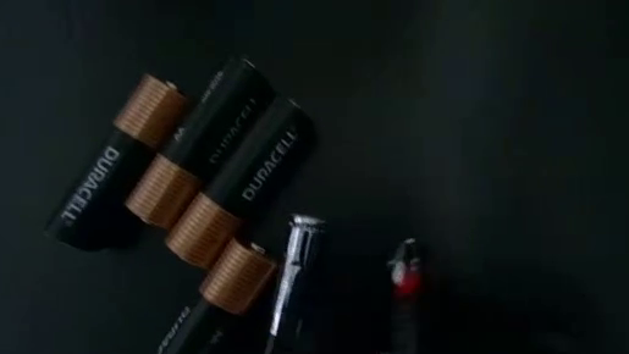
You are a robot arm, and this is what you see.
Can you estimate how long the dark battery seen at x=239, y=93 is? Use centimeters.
Approximately 4.8 cm.
